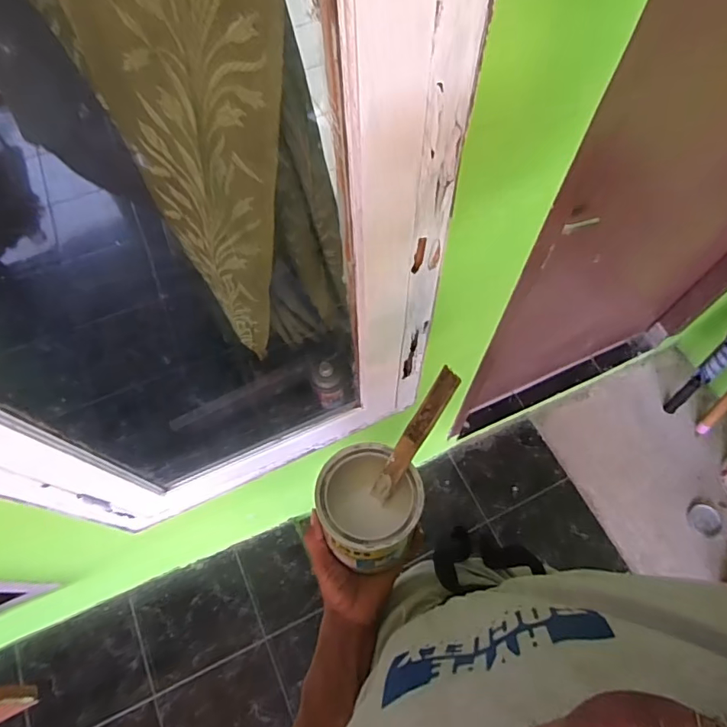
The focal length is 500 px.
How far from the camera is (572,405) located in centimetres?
162.2

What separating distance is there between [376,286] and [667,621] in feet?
1.31

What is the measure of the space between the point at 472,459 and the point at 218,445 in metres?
0.98

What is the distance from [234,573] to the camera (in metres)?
1.41

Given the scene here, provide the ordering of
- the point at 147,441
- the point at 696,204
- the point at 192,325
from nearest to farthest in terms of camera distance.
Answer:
the point at 147,441
the point at 696,204
the point at 192,325

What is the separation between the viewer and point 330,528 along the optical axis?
477 millimetres

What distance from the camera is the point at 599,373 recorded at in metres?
1.70

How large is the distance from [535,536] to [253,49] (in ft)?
4.95

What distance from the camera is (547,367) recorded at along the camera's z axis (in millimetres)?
1600

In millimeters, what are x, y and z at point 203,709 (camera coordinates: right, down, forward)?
(-420, 906, 1310)

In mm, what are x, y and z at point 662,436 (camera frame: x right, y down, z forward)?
(974, 238, 1627)

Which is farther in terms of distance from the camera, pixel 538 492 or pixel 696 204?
pixel 538 492

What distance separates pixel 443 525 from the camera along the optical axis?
1535mm

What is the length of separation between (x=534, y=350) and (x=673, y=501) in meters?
0.62

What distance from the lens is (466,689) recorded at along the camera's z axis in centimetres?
28.1

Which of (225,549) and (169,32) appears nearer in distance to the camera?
(169,32)

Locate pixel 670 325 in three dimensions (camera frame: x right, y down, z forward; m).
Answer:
(0.993, -0.122, 1.615)

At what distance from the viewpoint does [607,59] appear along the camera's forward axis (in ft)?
1.40

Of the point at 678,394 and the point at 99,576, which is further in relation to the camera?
the point at 678,394

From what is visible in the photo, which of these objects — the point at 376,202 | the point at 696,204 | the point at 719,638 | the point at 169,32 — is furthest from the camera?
the point at 696,204

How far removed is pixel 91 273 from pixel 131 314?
14.86 inches

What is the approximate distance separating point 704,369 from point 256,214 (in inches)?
58.81

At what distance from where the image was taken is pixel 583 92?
454 millimetres
